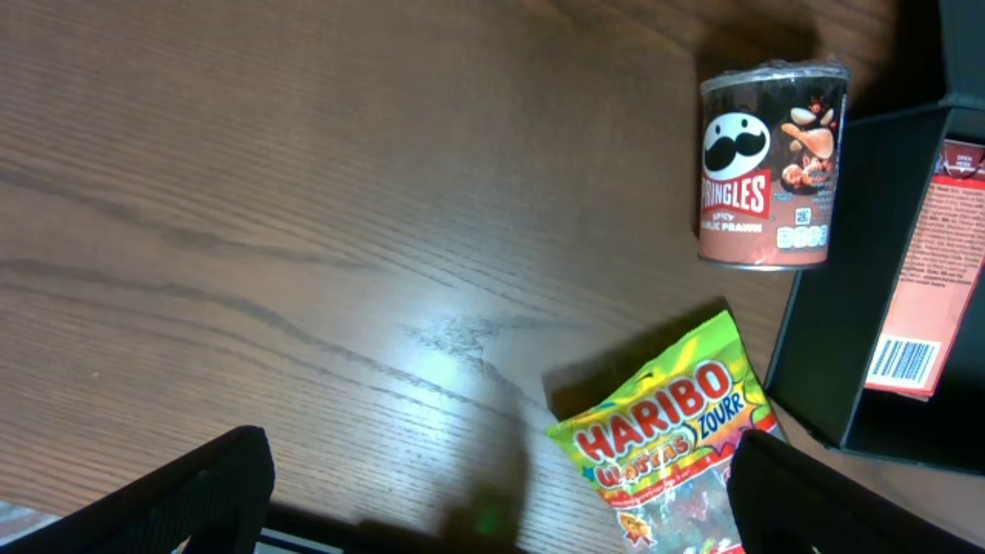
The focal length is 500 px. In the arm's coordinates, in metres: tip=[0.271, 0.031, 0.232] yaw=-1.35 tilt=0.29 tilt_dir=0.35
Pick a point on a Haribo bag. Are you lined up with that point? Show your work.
Haribo bag: at (651, 443)
Going straight down, the gripper lands at: (508, 268)
Gap right in the image ~ 0.096 m
Gap up in the image ~ -0.111 m
Image right, in the arm's axes = (cos(yaw), sin(yaw)) = (cos(-1.35), sin(-1.35)) = (0.219, -0.976)
Image up, in the arm's axes = (-sin(yaw), cos(yaw)) = (0.976, 0.219)
Move = gap right * image right + gap up * image up = 0.096 * (0.219, -0.976) + (-0.111) * (0.976, 0.219) = (-0.087, -0.118) m
New position = tip + move = (0.271, 0.031) + (-0.087, -0.118) = (0.184, -0.087) m
Distance to move = sqrt((-0.087)**2 + (-0.118)**2) = 0.147 m
Lined up (within 0.02 m)? 0.147 >= 0.02, so no
